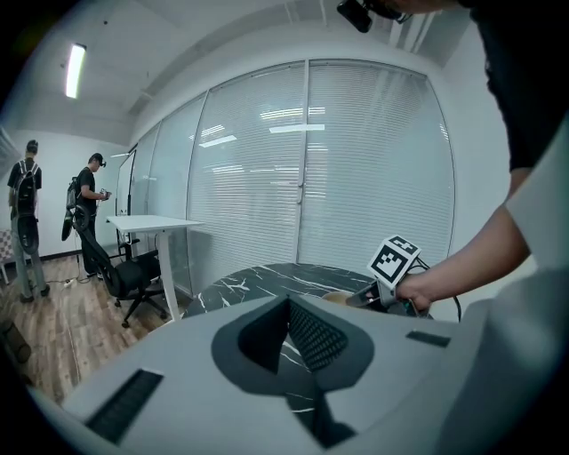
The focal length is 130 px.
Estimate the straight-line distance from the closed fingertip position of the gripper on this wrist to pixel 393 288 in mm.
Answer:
207

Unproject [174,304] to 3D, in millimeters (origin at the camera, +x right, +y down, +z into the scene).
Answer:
(-912, 638, 836)

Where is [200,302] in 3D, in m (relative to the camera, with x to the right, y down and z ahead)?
(-0.262, 0.234, 0.346)

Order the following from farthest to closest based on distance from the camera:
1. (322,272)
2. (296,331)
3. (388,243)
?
(322,272) > (388,243) > (296,331)

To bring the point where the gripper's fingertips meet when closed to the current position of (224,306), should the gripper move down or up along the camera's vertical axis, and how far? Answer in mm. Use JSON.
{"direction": "down", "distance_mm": 185}

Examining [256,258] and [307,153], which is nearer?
[307,153]

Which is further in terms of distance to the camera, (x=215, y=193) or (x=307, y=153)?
(x=215, y=193)

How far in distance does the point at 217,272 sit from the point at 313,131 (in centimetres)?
137.4

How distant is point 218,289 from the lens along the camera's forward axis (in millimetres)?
436

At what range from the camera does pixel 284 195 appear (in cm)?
87.2

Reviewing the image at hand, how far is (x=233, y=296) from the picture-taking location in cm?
41.1

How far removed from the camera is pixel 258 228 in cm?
95.1

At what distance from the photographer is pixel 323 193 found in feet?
2.631

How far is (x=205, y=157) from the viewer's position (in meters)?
1.062

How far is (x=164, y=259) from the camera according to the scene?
0.786 m

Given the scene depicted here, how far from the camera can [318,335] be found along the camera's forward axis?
0.069 meters

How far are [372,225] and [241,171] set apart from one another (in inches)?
38.93

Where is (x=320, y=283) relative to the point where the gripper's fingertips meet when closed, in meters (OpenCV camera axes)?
(0.150, 0.189, 0.442)

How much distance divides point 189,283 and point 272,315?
1.717 meters

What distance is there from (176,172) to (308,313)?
1.818 meters

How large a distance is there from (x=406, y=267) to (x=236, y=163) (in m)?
1.142

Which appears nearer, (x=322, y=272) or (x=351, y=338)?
(x=351, y=338)

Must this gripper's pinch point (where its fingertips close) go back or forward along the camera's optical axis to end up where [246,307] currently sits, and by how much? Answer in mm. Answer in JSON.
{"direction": "back", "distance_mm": 23}

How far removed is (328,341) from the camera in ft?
0.201

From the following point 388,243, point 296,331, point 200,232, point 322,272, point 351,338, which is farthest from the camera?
point 200,232

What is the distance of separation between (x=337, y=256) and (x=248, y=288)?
22.95 inches

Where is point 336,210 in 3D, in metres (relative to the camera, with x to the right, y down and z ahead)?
(0.320, -0.110, 0.787)
